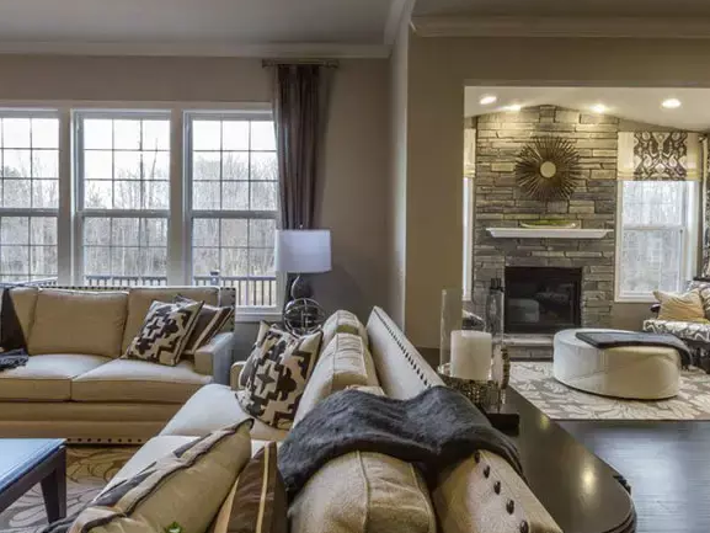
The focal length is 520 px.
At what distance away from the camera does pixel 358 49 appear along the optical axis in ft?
13.7

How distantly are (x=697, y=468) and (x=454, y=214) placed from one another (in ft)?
6.36

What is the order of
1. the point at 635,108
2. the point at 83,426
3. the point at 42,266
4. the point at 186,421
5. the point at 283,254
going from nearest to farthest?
the point at 186,421
the point at 83,426
the point at 283,254
the point at 42,266
the point at 635,108

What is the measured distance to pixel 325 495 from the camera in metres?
0.87

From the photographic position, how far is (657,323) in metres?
5.23

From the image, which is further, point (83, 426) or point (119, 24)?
point (119, 24)

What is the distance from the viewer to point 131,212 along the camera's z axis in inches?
170

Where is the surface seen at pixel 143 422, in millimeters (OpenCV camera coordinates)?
(-1188, 874, 2882)

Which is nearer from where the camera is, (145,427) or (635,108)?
(145,427)

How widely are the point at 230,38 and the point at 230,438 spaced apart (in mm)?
3753

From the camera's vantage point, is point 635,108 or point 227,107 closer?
point 227,107

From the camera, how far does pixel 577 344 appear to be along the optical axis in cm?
427

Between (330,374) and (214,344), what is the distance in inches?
67.9

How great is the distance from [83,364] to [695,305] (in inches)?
216

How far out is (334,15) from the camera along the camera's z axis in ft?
11.9

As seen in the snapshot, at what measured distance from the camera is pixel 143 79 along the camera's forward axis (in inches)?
166

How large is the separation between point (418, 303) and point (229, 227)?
1.90 metres

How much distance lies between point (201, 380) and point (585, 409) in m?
2.71

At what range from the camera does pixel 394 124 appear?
3.97m

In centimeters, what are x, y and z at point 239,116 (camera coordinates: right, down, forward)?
(-98, -127, 432)

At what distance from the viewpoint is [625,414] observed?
12.1 ft

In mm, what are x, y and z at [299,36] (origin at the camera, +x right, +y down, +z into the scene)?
(-436, -1804, 4008)

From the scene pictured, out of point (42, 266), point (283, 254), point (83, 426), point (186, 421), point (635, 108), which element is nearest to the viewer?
point (186, 421)
